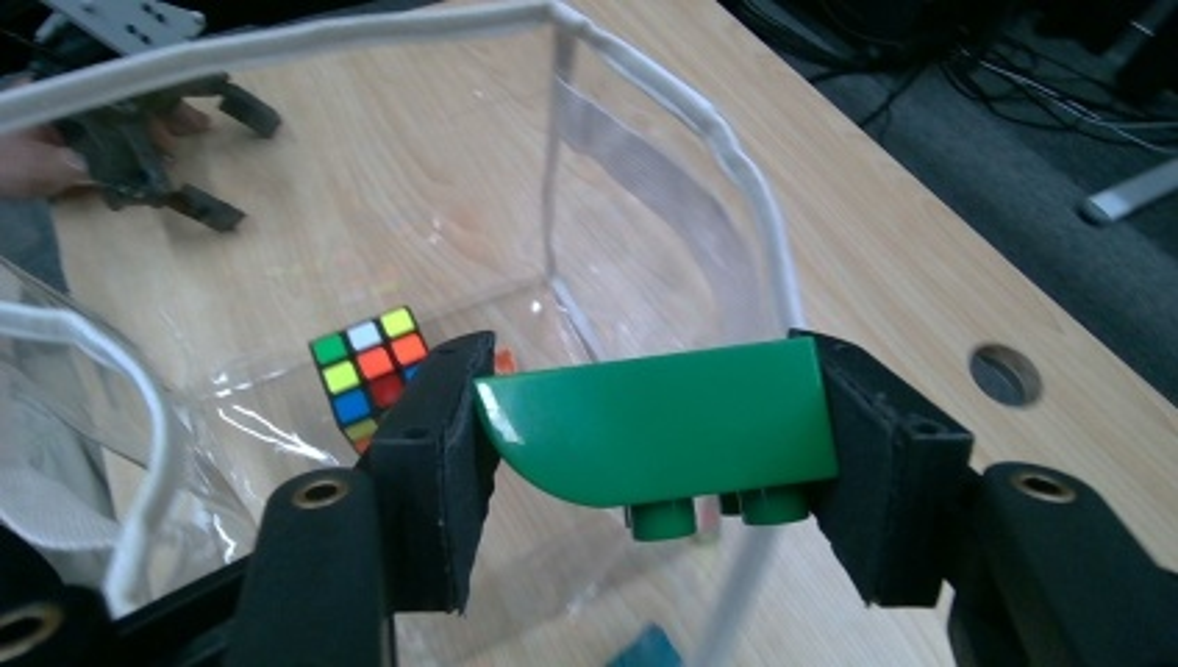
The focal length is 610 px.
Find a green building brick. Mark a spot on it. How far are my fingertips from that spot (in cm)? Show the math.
Where the fingertips would meet: pixel (635, 380), depth ≈ 11.2 cm
Green building brick: pixel (662, 423), depth ≈ 8.3 cm
Ahead = object depth - fingertip depth = 8.3 - 11.2 = -2.9 cm
Right of the fingertips ≈ 0.1 cm
Down from the fingertips ≈ 0.4 cm
Straight-line distance = √(ahead² + right² + down²) = √((-2.9)² + 0.1² + 0.4²) = 2.9 cm
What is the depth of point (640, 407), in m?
0.08
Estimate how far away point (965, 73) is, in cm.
165.5
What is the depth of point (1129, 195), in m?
1.41
